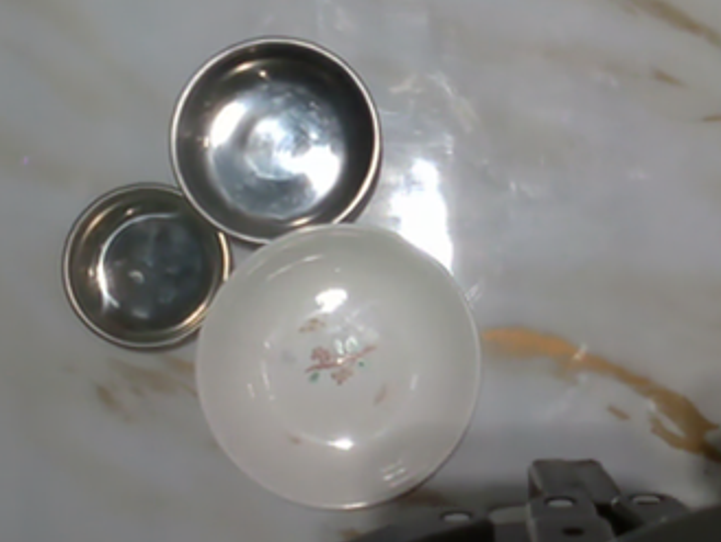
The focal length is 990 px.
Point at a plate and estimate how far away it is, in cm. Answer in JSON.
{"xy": [336, 339], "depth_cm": 36.8}
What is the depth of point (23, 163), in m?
0.380
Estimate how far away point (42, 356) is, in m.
0.373
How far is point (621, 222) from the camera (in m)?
0.378
